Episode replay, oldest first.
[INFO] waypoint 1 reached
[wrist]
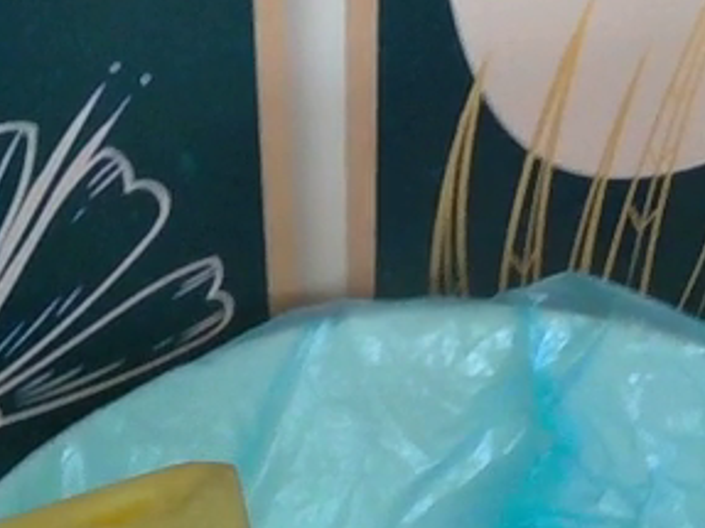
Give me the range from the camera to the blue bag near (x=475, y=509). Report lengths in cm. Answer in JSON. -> {"estimate_cm": 28.0}
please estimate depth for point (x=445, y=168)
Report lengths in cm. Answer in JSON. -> {"estimate_cm": 37.8}
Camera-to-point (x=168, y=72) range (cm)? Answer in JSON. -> {"estimate_cm": 31.5}
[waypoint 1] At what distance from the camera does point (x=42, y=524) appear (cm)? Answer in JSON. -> {"estimate_cm": 8.5}
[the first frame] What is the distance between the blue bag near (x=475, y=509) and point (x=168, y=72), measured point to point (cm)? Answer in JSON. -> {"estimate_cm": 16.3}
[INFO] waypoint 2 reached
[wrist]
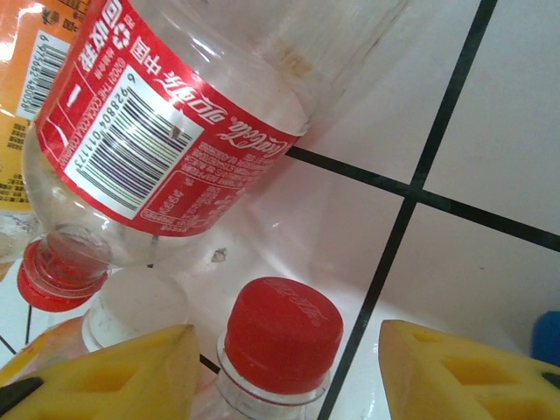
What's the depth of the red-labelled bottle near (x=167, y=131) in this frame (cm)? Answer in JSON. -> {"estimate_cm": 7.5}
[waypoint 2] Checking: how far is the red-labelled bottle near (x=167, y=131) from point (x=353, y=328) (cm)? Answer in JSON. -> {"estimate_cm": 8.7}
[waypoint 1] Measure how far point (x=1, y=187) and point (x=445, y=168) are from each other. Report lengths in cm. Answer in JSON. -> {"estimate_cm": 15.6}
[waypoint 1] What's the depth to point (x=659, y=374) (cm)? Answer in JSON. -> {"estimate_cm": 27.2}
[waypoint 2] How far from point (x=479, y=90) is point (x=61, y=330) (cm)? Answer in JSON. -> {"estimate_cm": 16.1}
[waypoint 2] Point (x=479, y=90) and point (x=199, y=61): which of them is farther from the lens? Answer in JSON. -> {"estimate": "point (x=479, y=90)"}
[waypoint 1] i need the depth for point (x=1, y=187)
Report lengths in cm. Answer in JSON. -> {"estimate_cm": 31.6}
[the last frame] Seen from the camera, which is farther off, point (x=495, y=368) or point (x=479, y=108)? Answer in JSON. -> {"estimate": "point (x=479, y=108)"}
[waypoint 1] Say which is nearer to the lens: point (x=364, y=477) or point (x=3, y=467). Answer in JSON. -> {"estimate": "point (x=364, y=477)"}
